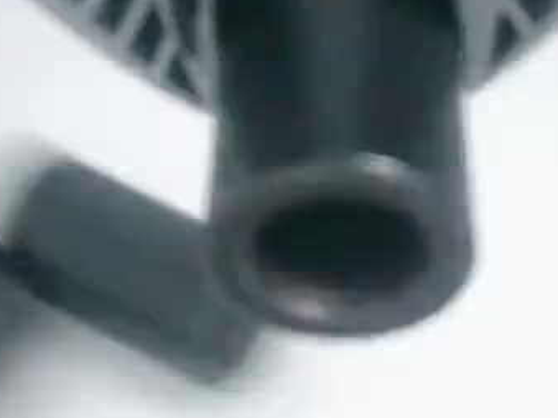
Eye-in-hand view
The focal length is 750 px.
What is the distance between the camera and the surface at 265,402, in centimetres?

I'd estimate 23.9 cm.

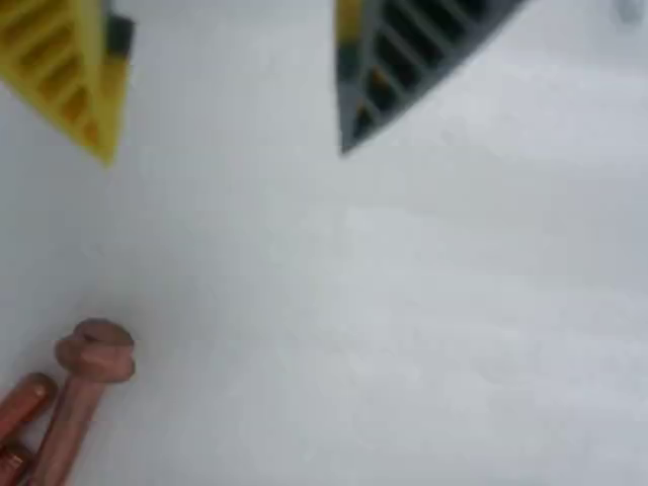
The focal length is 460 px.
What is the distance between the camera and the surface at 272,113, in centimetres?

I'd estimate 27.5 cm.

